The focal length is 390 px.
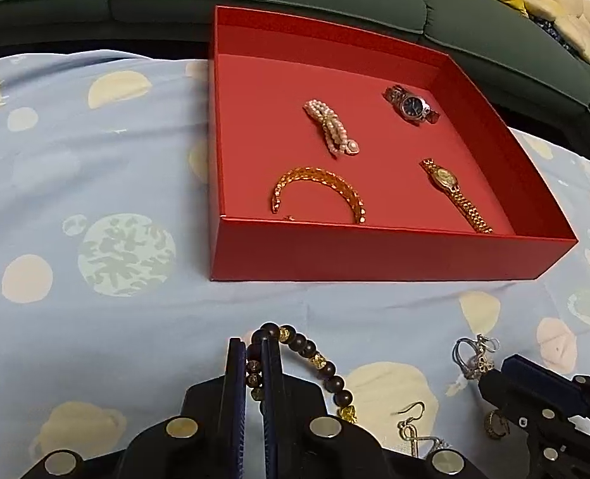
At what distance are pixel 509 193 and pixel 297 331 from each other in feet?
0.72

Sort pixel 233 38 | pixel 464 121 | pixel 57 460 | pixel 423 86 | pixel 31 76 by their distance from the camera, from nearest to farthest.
pixel 57 460 → pixel 31 76 → pixel 233 38 → pixel 464 121 → pixel 423 86

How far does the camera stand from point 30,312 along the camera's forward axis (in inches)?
6.05

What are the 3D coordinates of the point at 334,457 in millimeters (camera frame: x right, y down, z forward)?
(8, 42, 67)

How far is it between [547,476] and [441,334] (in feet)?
0.36

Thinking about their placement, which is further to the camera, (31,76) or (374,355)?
(31,76)

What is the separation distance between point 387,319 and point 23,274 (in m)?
0.19

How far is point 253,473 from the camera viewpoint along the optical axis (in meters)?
0.14

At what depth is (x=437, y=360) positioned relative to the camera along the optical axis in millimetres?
196

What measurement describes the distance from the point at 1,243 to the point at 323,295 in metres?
0.18

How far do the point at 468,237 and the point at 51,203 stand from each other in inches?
8.95

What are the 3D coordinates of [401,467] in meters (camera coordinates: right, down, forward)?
(0.023, 0.046, 0.068)

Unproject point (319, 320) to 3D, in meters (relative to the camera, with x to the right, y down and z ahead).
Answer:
(0.012, 0.040, 0.193)

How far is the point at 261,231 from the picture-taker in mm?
161

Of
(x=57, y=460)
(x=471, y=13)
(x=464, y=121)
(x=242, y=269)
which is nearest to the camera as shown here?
(x=57, y=460)

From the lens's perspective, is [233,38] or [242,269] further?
[233,38]

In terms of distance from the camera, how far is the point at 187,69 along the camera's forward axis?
0.985 ft

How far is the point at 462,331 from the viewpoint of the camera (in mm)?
212

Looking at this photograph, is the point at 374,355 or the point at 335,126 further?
the point at 335,126

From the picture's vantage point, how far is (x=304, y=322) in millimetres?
190

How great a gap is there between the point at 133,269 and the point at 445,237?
157 mm

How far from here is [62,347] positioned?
0.15 metres

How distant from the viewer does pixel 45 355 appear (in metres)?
0.14
